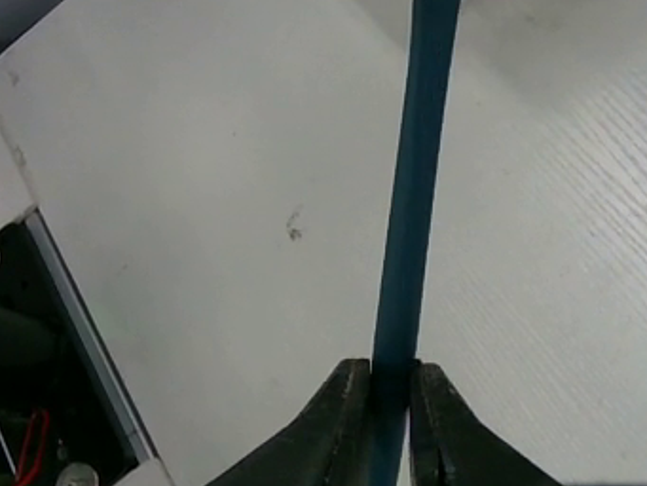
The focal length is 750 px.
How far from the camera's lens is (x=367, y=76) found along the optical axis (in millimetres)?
461

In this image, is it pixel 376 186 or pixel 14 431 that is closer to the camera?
pixel 376 186

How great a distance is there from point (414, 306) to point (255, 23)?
0.41m

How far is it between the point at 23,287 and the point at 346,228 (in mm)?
225

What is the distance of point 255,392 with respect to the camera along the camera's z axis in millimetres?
423

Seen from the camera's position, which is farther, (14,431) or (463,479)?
(14,431)

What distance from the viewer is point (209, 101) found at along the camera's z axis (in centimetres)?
50.2

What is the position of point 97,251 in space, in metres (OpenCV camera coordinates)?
(-0.145, 0.006, 0.499)

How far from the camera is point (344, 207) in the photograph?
0.44 meters

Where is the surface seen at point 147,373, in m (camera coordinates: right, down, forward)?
(-0.105, 0.078, 0.455)

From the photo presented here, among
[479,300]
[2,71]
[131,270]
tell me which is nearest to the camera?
[479,300]

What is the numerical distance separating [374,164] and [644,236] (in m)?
0.16

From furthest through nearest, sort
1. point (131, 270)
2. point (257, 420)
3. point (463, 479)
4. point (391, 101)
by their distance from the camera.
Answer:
1. point (131, 270)
2. point (391, 101)
3. point (257, 420)
4. point (463, 479)

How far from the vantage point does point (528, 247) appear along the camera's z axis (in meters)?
0.39

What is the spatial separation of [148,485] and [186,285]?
11.8cm

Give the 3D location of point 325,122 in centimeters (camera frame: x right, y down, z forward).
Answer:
(0.2, -7.3, 46.2)

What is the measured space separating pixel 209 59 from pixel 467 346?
265mm

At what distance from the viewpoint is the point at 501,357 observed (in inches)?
14.77

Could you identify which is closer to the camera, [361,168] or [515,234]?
[515,234]

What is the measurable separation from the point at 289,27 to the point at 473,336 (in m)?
0.24

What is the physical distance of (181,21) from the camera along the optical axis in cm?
53.4

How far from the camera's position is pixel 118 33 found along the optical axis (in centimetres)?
55.4

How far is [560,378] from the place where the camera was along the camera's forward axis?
1.183 feet
